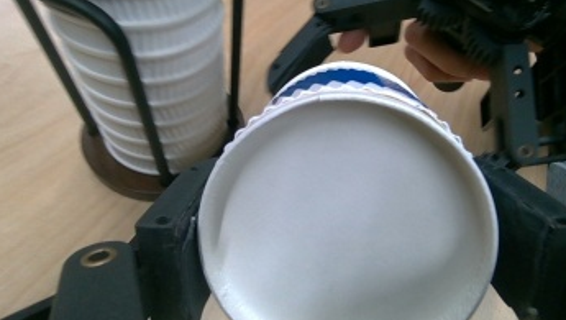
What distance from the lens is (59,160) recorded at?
24.1cm

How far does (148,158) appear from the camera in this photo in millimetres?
214

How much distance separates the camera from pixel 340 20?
0.156 metres

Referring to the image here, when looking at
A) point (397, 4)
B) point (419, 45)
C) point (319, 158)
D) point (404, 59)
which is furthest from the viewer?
point (404, 59)

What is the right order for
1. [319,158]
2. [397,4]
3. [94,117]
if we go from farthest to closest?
[94,117] → [397,4] → [319,158]

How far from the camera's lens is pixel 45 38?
0.607ft

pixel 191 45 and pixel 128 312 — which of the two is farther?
pixel 191 45

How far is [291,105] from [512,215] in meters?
0.054

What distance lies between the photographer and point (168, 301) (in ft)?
0.244

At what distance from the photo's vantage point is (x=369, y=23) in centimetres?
15.6

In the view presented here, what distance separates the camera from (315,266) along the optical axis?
79 millimetres

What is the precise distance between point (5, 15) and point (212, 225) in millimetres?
356

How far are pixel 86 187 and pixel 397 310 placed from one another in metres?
0.214

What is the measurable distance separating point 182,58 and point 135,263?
0.405 feet

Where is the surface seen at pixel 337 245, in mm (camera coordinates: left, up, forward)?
(-12, -19, 78)

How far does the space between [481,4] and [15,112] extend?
0.965 feet

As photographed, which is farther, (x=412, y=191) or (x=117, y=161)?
(x=117, y=161)

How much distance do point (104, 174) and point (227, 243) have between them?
0.177m

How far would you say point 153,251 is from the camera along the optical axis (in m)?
0.071

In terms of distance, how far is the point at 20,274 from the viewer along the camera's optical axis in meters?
0.197

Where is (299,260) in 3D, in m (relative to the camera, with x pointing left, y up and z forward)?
(-0.004, -0.022, 0.079)

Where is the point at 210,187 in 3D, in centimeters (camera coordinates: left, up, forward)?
(1.5, -0.6, 7.6)

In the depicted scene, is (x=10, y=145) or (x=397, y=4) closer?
(x=397, y=4)
